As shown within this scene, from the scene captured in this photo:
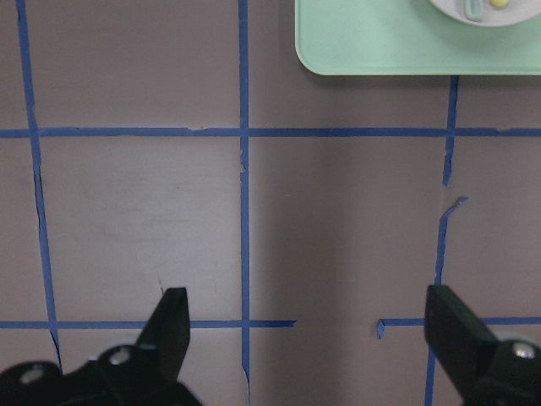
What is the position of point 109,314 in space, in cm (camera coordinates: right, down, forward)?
(-20.9, 14.0, 49.3)

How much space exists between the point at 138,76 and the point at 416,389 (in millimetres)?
521

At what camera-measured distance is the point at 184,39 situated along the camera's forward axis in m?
0.438

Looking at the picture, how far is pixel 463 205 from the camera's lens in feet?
1.566

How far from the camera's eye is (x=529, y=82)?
45.3 centimetres

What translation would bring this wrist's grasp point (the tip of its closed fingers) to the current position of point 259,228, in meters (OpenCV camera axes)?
(-0.032, -0.006, 0.319)

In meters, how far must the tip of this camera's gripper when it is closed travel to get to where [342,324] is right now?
0.369

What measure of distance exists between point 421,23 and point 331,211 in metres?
0.232

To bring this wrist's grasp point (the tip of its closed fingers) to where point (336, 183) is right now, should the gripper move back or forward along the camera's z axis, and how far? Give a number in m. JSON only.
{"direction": "forward", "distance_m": 0.311}

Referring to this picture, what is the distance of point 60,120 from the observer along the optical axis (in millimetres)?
450

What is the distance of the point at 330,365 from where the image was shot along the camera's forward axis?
512 millimetres

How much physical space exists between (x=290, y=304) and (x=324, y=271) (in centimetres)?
6.0

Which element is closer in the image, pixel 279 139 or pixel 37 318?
pixel 279 139

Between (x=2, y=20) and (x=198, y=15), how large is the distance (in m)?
0.214

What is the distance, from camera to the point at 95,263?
1.577 feet

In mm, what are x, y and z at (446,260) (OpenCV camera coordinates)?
(210, 73, 489)

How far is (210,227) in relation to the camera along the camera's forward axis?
476 mm

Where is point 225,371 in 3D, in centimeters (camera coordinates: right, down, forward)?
(-6.7, 21.9, 51.0)

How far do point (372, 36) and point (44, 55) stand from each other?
1.197 ft

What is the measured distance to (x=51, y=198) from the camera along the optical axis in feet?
1.527

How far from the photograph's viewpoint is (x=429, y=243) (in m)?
0.485

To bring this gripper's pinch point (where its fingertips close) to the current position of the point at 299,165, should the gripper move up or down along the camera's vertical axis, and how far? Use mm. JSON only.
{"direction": "up", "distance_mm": 81}

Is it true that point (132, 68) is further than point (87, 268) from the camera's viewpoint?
No

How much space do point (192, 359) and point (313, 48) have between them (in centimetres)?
40.6
